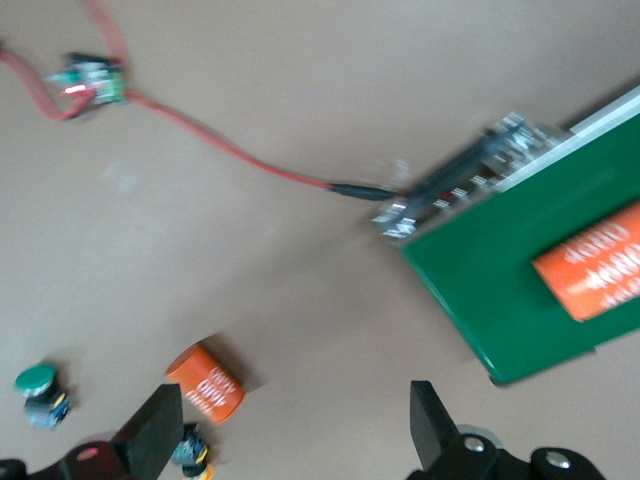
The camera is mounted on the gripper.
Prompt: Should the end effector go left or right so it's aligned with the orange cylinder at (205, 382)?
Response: left

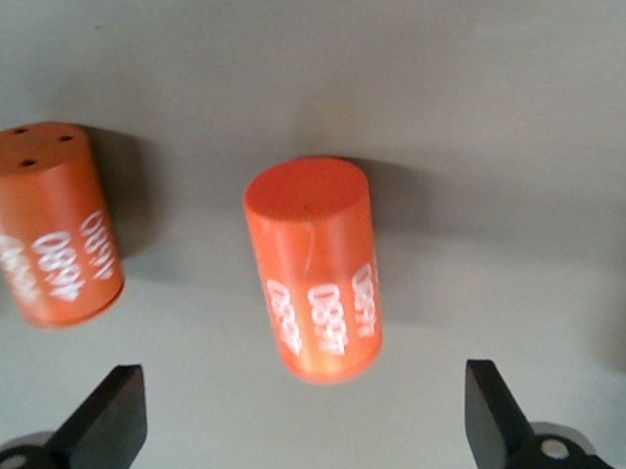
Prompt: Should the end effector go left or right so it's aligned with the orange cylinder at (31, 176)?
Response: left

